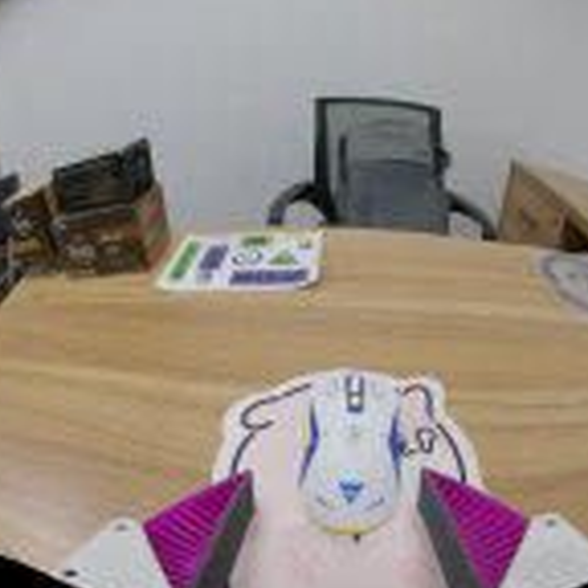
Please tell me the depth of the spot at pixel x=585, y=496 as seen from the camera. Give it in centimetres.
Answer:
17.1 centimetres
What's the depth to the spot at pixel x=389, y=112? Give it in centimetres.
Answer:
106.8 centimetres
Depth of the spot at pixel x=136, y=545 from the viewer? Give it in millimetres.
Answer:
79 millimetres
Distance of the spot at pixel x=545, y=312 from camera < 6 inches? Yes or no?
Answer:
No
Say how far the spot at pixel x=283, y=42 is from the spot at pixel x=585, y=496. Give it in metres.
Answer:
1.634 metres
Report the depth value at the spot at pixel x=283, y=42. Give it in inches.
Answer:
48.0 inches
